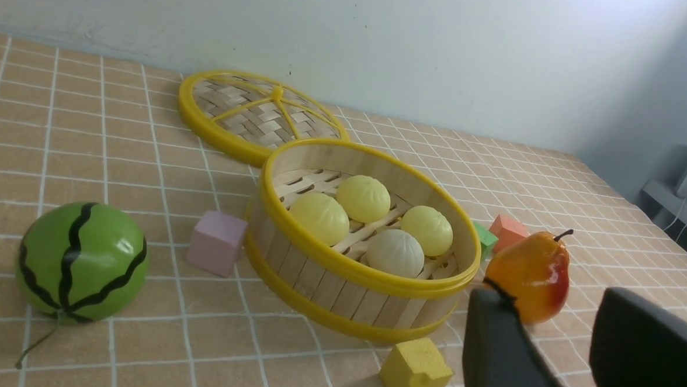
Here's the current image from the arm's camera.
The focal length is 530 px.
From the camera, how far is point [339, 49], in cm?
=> approximately 79.9 centimetres
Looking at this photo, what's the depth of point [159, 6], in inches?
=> approximately 26.5 inches
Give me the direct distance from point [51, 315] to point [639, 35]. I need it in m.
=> approximately 1.079 metres
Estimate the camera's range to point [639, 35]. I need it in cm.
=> approximately 100.9 centimetres
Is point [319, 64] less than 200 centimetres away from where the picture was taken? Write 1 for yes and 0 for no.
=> 1
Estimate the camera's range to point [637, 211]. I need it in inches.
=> approximately 39.4 inches
